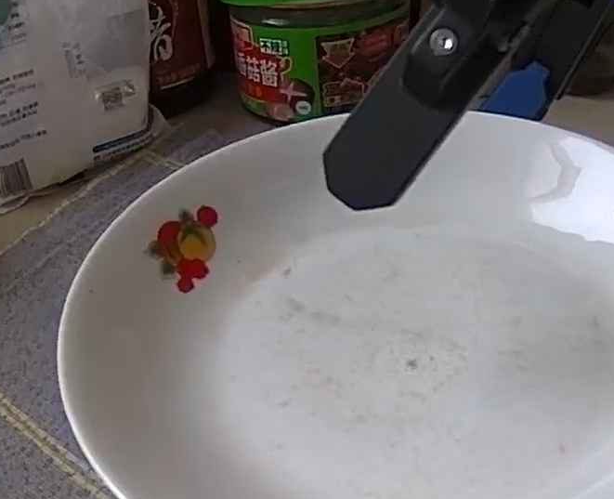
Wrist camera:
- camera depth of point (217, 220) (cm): 20.4
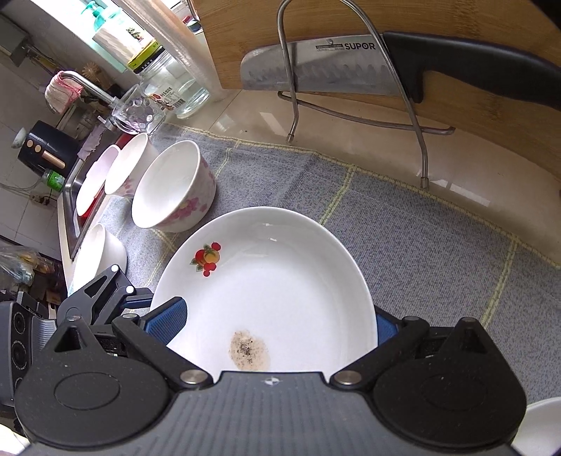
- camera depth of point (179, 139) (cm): 37.8
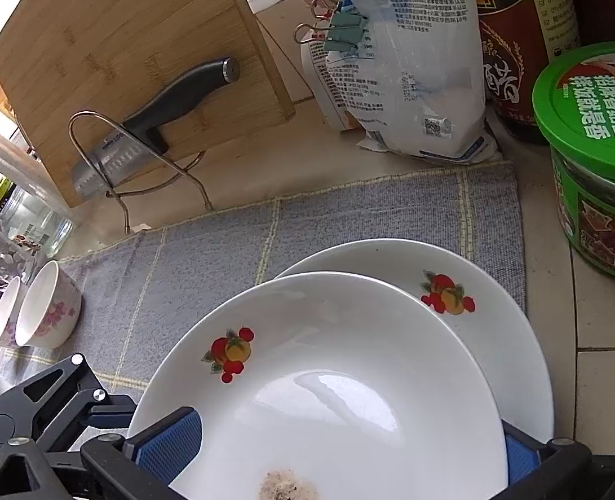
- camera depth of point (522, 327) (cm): 14.7
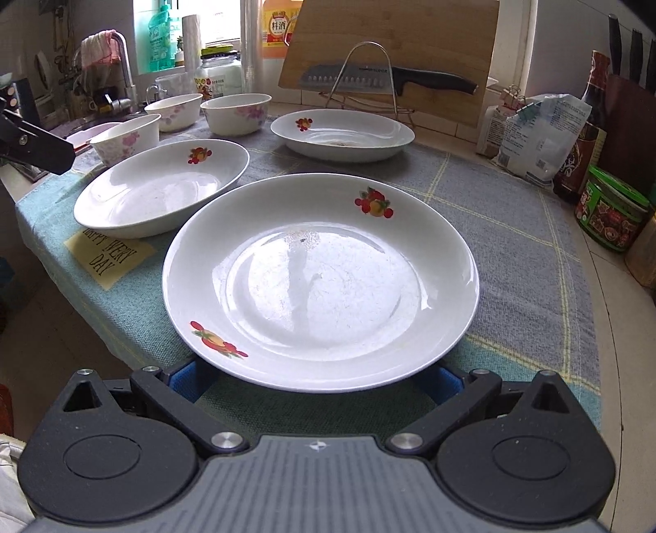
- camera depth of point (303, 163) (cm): 33.1
